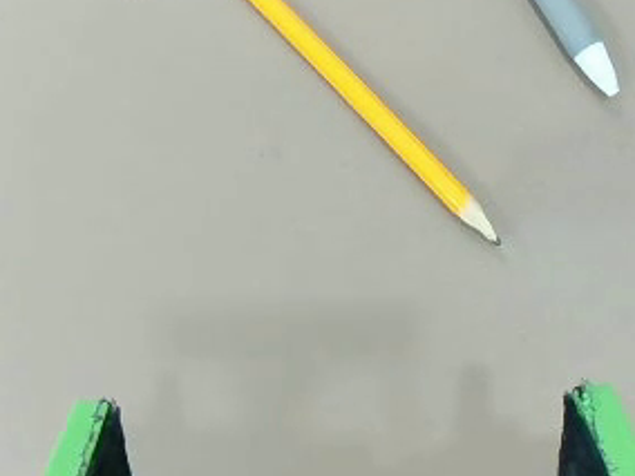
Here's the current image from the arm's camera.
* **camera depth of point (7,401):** 264 millimetres.
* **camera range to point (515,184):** 243 millimetres.
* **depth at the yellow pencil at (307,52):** 252 millimetres.
